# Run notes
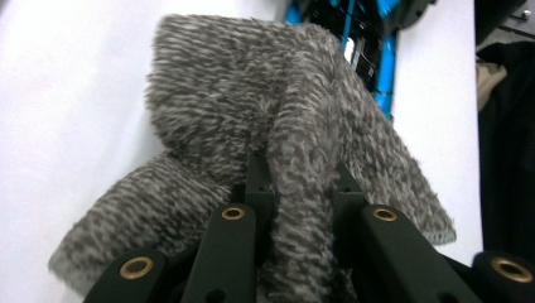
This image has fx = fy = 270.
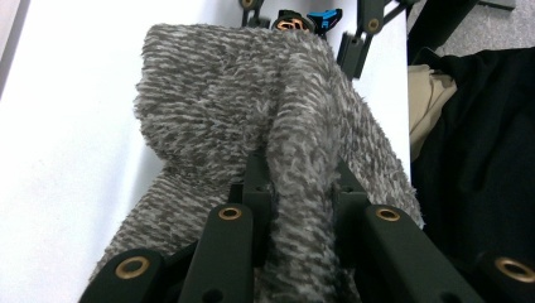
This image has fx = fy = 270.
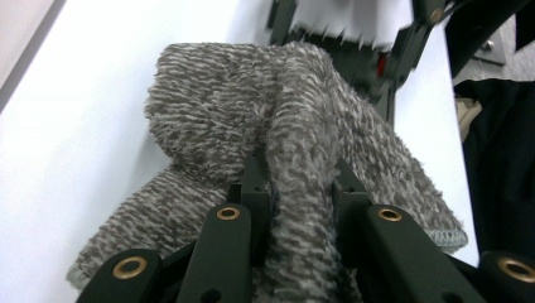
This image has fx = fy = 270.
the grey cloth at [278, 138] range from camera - 8.0 cm
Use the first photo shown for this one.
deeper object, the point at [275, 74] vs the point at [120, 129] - the point at [120, 129]
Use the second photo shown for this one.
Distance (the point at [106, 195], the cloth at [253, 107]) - 13.2 cm
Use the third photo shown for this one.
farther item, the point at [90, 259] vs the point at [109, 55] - the point at [109, 55]
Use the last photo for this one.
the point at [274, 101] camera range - 9.0 cm
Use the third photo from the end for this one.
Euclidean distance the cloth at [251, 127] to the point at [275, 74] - 1.9 cm
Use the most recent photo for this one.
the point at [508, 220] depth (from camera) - 21.6 cm
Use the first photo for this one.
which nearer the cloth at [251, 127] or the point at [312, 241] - the point at [312, 241]
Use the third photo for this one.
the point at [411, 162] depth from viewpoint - 9.1 cm
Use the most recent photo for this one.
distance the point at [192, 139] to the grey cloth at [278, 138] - 3.6 cm
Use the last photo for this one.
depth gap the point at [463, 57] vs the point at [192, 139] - 32.3 cm
